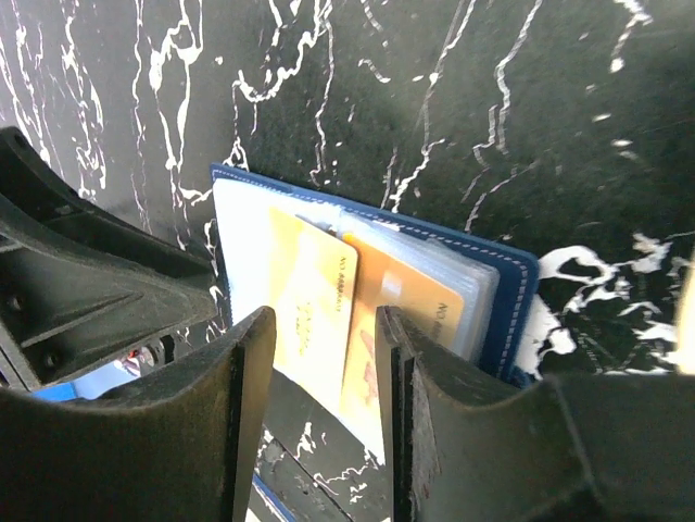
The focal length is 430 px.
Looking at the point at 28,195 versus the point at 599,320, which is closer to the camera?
the point at 599,320

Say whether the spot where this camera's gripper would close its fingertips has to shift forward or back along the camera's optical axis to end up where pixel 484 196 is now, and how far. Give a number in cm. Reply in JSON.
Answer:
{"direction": "back", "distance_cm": 2.0}

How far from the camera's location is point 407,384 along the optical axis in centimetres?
9.0

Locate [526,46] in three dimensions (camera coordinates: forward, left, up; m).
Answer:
(0.108, -0.045, 0.056)

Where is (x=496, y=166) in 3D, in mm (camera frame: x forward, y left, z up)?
(124, -43, 28)

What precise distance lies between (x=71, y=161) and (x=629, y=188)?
0.39 m

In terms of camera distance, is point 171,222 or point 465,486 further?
point 171,222

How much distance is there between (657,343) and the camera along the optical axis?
0.11 metres

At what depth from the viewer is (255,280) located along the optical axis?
206 millimetres

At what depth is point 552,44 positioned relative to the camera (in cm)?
10.4

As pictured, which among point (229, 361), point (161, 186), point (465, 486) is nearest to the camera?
point (465, 486)

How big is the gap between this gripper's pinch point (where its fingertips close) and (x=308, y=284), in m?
0.03

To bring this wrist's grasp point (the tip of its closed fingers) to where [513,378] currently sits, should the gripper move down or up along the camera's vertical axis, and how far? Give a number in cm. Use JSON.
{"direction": "down", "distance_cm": 2.2}

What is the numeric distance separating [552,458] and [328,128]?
14.1 centimetres

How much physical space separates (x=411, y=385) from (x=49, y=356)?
6.70 inches

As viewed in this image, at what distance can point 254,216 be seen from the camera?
191 mm

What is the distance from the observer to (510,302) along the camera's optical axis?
134 millimetres

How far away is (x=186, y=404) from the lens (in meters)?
0.06

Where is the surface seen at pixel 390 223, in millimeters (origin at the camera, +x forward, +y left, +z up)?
(153, -15, 15)

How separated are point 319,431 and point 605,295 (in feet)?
0.57

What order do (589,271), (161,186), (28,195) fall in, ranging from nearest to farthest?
(589,271), (28,195), (161,186)

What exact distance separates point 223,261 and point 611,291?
191 mm

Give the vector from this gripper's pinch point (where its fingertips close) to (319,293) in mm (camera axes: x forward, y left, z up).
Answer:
(25, 4, 5)

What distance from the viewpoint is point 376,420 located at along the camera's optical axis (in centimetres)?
17.5

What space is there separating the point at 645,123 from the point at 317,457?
0.23 m

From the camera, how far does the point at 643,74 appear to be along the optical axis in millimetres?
95
